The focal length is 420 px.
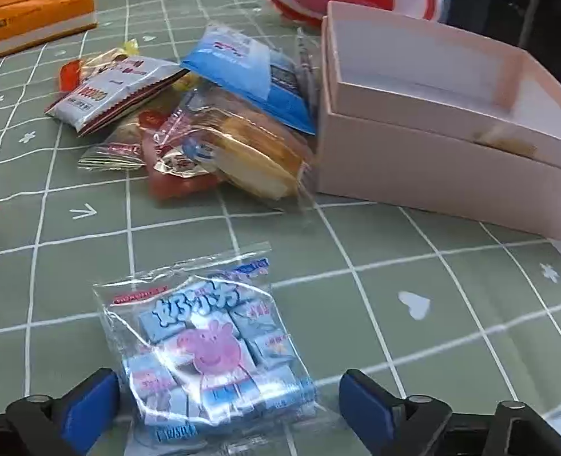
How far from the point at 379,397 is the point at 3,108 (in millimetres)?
368

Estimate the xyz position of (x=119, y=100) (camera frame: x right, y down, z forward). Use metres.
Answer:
(-0.098, -0.082, 0.247)

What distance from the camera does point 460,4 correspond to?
194.1 cm

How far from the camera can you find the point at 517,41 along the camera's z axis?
6.326ft

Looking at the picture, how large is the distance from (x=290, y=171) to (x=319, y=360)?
9.6 centimetres

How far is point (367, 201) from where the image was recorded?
240 millimetres

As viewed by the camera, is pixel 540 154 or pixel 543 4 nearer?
pixel 540 154

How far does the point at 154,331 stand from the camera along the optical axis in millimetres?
154

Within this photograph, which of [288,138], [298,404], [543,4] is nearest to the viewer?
[298,404]

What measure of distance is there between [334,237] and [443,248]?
0.061m

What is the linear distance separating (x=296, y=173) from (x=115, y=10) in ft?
1.570

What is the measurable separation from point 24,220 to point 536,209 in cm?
30.0

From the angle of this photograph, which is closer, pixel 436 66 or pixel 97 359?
pixel 97 359

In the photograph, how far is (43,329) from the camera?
0.160 meters

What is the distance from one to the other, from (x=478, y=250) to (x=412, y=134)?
73 mm

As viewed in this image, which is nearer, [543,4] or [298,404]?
[298,404]

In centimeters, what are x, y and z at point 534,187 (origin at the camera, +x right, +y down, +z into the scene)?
(15.0, -2.8, 21.9)

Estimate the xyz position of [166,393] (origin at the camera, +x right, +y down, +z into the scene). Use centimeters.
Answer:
(-3.9, 5.7, 13.6)

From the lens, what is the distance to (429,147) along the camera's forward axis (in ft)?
0.705

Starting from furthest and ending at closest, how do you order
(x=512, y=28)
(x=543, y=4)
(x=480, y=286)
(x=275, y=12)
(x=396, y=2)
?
(x=512, y=28), (x=543, y=4), (x=275, y=12), (x=396, y=2), (x=480, y=286)

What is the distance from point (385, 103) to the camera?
0.204 meters

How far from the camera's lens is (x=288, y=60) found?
33.4cm

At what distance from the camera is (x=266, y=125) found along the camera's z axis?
9.08 inches
